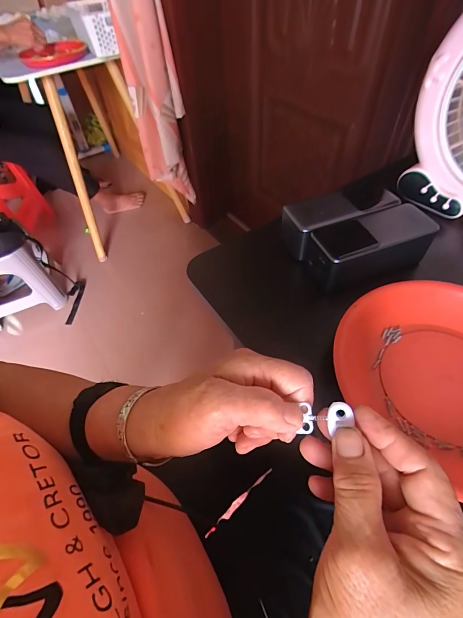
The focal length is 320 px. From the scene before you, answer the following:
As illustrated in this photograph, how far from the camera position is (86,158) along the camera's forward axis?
2057 mm

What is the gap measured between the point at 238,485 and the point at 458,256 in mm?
429

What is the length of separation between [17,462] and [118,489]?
0.069 metres

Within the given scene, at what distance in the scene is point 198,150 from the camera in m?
1.322

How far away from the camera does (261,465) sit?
17.49 inches

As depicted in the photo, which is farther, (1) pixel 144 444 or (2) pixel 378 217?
(2) pixel 378 217

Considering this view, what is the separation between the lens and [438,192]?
15.92 inches

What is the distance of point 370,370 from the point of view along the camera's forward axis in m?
0.298

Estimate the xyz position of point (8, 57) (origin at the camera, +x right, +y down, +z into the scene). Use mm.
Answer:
(-765, -860, 1103)

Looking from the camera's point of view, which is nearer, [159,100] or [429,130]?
[429,130]

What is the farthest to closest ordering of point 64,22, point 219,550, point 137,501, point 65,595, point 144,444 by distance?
point 64,22
point 219,550
point 137,501
point 144,444
point 65,595

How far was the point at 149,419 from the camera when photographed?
0.207m

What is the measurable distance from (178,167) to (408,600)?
1.442 meters

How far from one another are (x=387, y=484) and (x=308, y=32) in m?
1.057

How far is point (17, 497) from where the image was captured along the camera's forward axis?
18.1cm

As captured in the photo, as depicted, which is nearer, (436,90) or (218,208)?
(436,90)

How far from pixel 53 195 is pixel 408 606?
7.685ft

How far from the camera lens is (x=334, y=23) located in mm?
748

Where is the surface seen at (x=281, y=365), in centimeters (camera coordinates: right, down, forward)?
(3.2, 3.6, 20.6)

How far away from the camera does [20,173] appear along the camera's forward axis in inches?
63.05

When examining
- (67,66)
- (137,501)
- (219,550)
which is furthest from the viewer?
(67,66)

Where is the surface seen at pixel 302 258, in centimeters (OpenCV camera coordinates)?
(8.5, -6.0, 38.4)

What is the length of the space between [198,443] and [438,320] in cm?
26.4
